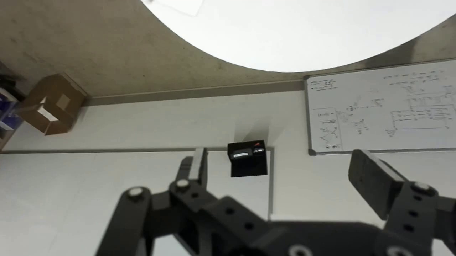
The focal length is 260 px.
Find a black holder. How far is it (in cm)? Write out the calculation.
Pixel: (247, 160)
Edge pixels: (230, 160), (266, 157)
Apparent span = sqrt((266 - 230)^2 + (160 - 157)^2) = 36 px
Real span: about 20.3 cm
Depth = focal length * real span / apparent span = 260 * 20.3 / 36 = 146.6 cm
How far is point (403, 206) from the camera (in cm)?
9.5
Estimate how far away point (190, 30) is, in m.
0.753
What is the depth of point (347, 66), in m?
1.702
